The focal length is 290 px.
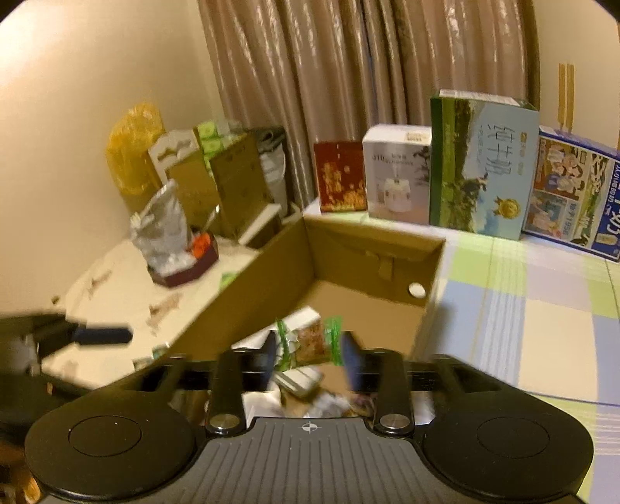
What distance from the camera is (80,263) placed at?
47.93 inches

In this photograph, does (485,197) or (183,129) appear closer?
(485,197)

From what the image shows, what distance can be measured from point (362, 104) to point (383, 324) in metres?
1.324

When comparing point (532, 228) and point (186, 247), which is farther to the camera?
point (186, 247)

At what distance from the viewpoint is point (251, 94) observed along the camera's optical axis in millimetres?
1591

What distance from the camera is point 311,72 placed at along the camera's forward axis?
4.254 feet

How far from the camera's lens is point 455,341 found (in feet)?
1.195

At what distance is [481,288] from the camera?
42.6cm

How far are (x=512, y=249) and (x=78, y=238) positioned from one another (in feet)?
5.907

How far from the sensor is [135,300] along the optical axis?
1.001 metres

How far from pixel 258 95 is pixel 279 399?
5.868ft

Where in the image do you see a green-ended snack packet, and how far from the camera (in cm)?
[310, 342], 13.9 cm

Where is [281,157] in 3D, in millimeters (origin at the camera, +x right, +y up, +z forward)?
(-159, 621, 1535)

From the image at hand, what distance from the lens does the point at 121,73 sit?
1.081m

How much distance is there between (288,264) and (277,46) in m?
1.459

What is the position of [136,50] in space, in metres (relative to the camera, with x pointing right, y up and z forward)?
(-1.017, 1.273, 1.090)

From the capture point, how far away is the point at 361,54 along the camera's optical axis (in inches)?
43.88

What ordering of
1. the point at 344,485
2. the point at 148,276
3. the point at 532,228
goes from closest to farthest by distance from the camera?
the point at 344,485, the point at 532,228, the point at 148,276

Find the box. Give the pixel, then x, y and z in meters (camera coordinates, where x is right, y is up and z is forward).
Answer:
[371,240], at (0.084, 0.037, 0.389)
